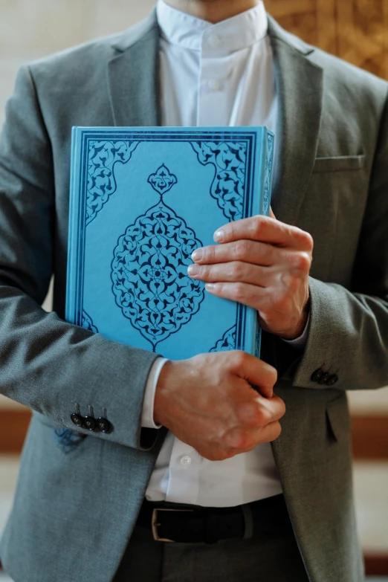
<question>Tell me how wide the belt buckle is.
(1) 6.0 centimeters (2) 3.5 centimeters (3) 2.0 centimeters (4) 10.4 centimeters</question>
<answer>(2) 3.5 centimeters</answer>
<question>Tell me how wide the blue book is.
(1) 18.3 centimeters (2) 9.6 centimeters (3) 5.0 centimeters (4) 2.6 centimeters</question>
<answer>(1) 18.3 centimeters</answer>
